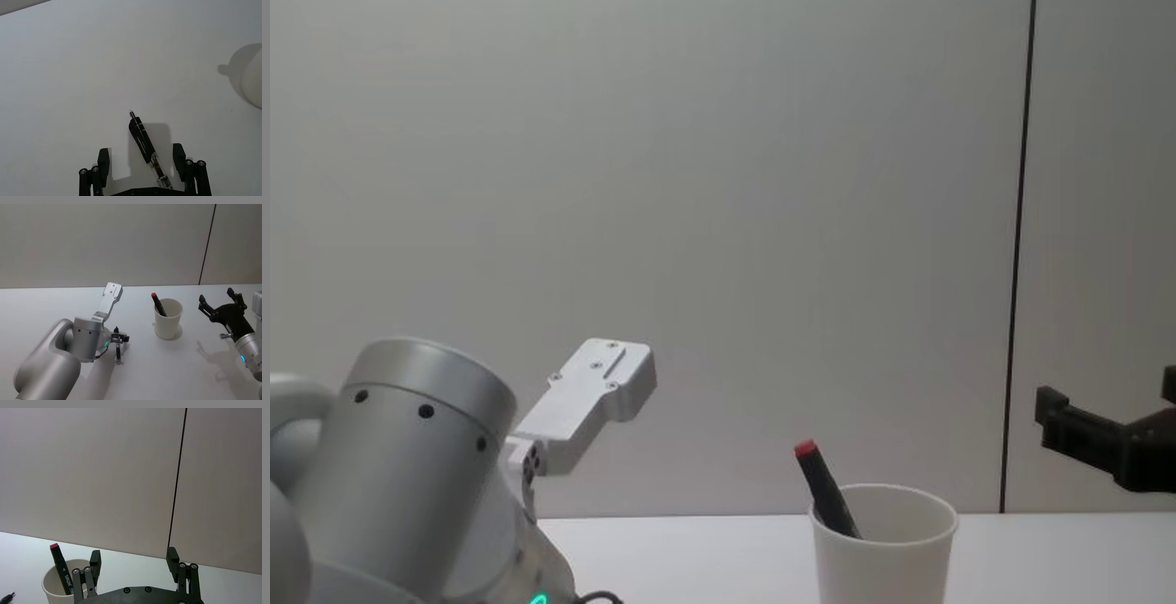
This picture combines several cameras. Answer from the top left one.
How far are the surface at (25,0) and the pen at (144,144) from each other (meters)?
Roughly 0.270 meters.
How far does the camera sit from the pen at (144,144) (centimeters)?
Roughly 17.0 centimeters.
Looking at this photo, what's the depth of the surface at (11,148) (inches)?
Roughly 7.6 inches.
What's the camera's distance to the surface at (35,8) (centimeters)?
Roughly 26.2 centimeters.
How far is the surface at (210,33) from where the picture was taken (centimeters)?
Roughly 23.3 centimeters.
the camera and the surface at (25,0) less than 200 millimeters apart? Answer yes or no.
No.
